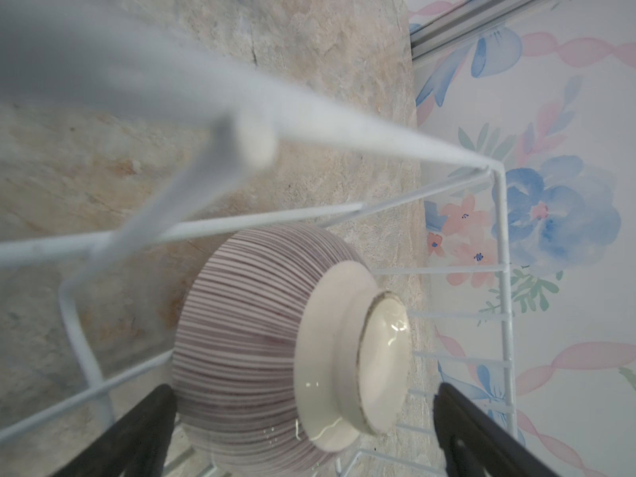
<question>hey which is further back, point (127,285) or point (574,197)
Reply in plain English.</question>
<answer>Point (574,197) is further.</answer>
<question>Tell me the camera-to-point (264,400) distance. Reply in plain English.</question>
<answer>Looks like 3.4 inches.</answer>
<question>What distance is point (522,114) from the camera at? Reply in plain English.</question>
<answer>It's roughly 15.9 inches from the lens.</answer>
